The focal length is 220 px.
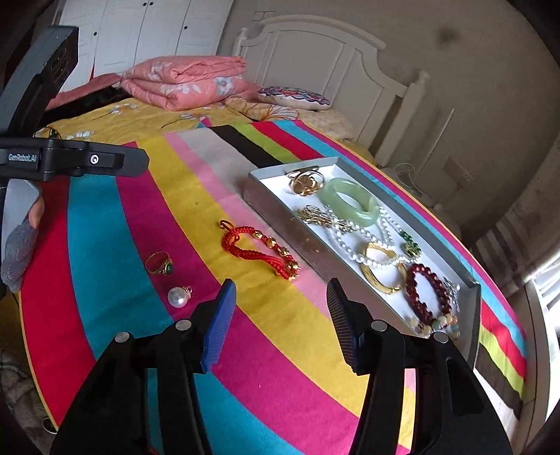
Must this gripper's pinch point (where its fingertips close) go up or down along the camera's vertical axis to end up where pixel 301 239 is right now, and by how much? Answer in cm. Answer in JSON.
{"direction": "up", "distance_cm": 3.0}

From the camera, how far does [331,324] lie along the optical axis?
149 mm

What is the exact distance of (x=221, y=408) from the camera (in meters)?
0.089

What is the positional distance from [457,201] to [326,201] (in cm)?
100.1

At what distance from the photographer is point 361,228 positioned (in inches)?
9.18

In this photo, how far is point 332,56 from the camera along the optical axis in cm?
91.4

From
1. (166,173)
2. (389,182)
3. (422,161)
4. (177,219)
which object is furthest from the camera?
(422,161)

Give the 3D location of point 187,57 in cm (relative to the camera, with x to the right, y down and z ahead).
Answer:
(-49.7, -91.1, 77.5)

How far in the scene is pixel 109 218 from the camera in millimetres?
151

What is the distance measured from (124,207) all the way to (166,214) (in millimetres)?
47

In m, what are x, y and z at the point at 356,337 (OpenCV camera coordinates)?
(0.028, 0.040, 0.071)

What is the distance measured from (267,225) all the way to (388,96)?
3.510 feet

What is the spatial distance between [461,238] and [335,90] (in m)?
1.062

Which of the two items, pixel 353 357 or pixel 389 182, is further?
pixel 389 182

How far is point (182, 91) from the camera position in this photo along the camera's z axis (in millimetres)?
746

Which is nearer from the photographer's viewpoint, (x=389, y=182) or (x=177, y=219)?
(x=177, y=219)

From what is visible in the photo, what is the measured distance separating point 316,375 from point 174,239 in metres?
0.147

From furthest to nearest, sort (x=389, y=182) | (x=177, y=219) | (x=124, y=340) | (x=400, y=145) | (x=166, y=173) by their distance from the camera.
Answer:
(x=400, y=145) → (x=389, y=182) → (x=166, y=173) → (x=177, y=219) → (x=124, y=340)

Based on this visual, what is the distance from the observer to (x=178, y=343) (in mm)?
63

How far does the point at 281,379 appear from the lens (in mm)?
112

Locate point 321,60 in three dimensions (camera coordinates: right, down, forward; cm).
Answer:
(23.8, -101.7, 96.7)

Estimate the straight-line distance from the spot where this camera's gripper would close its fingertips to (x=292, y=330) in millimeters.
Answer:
34

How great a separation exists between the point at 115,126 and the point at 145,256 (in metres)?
0.798

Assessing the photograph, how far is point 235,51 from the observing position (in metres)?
1.344

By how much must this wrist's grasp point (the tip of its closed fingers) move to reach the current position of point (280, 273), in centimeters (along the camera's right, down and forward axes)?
(-0.2, -0.6, 2.9)

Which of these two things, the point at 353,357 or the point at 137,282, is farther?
the point at 137,282

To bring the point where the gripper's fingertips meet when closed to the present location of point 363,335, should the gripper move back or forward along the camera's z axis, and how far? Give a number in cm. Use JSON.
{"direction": "back", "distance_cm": 5.7}
